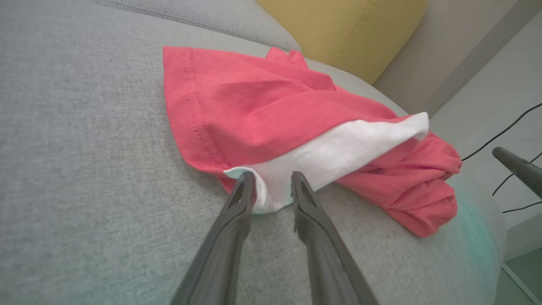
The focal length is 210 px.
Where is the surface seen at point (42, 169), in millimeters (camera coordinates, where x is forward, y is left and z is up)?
(82, 96, -3)

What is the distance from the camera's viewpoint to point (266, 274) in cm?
10.0

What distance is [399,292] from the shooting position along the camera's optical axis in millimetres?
140

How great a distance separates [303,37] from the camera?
2.090 feet

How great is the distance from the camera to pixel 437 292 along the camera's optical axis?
0.520 feet

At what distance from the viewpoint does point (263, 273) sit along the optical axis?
0.326ft

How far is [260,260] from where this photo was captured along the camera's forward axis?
10.2cm

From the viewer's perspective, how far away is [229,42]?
307mm

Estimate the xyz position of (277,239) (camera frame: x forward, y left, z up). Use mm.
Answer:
(111, -3, -42)

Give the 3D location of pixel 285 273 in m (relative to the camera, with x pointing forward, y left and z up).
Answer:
(0.104, -0.007, -0.057)

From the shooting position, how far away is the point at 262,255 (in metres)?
0.10

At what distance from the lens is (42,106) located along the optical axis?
99 mm
